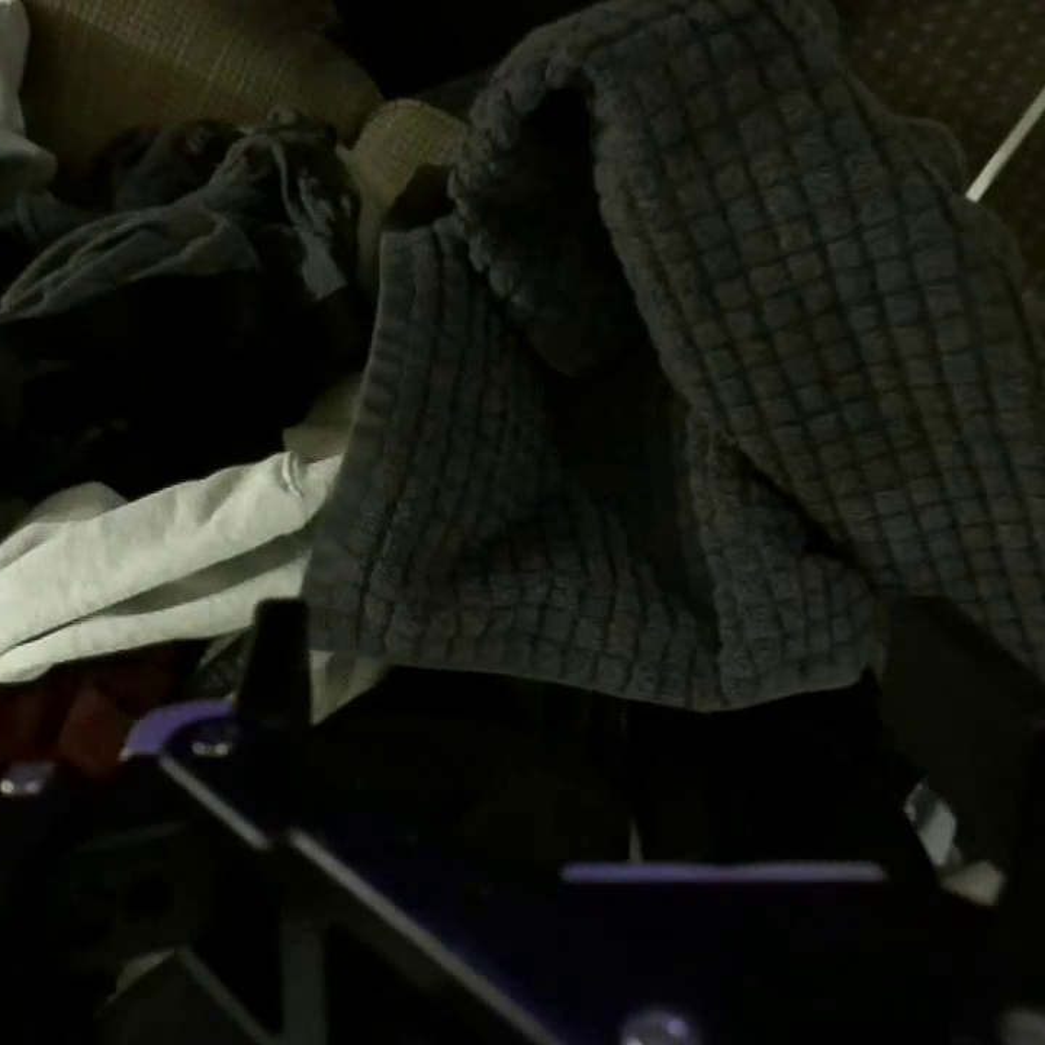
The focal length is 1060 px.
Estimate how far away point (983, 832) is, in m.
0.134
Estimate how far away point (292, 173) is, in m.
0.536
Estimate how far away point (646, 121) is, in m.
0.366
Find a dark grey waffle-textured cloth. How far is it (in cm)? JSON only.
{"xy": [726, 430], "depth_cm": 41.7}
